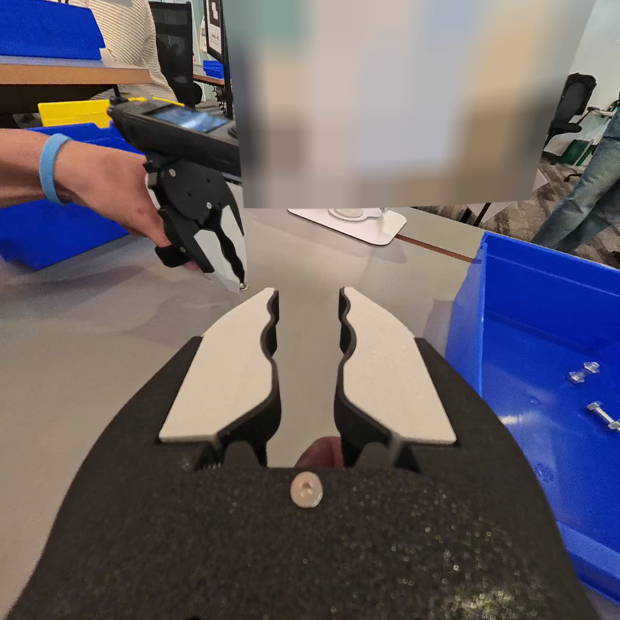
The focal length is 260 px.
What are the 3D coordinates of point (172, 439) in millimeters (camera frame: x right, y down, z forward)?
(-32, 31, 61)

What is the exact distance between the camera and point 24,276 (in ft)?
1.06

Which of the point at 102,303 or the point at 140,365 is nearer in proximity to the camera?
the point at 140,365

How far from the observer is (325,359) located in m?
0.28

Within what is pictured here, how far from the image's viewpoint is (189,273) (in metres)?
0.36

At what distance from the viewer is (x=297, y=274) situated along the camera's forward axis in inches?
15.27

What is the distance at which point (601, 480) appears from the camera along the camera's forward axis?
0.22 metres

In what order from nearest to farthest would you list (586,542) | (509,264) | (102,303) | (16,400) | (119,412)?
1. (119,412)
2. (586,542)
3. (16,400)
4. (102,303)
5. (509,264)

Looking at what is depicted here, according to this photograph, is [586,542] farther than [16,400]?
No

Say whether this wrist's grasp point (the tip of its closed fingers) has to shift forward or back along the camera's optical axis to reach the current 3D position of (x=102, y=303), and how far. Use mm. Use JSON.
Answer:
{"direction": "forward", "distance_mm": 163}

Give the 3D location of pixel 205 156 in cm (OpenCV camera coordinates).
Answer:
(-7.5, -11.1, 18.8)

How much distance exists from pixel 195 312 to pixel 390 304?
25.7 centimetres

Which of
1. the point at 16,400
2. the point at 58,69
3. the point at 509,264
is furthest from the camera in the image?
the point at 58,69

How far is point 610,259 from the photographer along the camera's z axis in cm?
217.1

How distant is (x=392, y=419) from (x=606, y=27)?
718.1 centimetres

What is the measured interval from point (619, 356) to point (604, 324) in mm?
40

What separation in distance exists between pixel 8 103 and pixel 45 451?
0.79 metres

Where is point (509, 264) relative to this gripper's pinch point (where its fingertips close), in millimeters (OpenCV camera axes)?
(252, -48, 184)

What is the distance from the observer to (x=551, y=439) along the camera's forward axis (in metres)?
0.25

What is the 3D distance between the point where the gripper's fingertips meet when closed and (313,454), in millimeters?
143

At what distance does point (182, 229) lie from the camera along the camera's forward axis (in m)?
0.23

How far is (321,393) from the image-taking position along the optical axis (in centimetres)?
25.7

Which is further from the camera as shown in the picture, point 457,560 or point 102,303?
point 102,303

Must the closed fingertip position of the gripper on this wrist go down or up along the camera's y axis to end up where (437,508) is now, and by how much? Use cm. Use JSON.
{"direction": "down", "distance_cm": 4.5}

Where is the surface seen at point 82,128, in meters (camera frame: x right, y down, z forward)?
(-0.400, -0.319, 0.458)

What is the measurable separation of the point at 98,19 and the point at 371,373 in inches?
59.16

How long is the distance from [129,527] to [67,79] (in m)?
0.95
